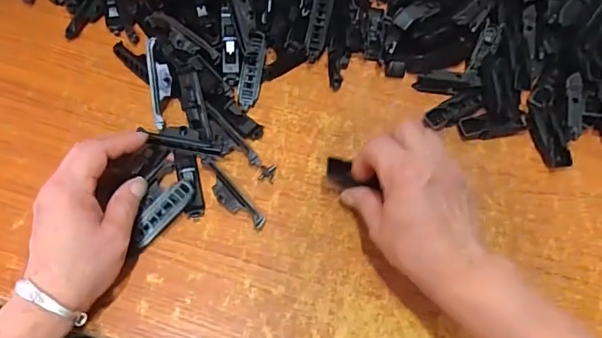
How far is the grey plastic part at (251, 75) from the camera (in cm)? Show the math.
Edge pixels: (259, 31), (245, 110)
Actual size ≈ 7.7 cm
Size in pixels = √((259 - 245)² + (110 - 31)²) = 80 px
Focal length ≈ 480 px
Distance = focal length × actual size / size in pixels = 480 × 7.7 / 80 = 46.2 cm
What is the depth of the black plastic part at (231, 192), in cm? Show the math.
Edge pixels: (202, 159), (263, 227)
Actual size ≈ 7.9 cm
Size in pixels = √((263 - 202)² + (227 - 159)²) = 91 px
Distance = focal length × actual size / size in pixels = 480 × 7.9 / 91 = 41.7 cm
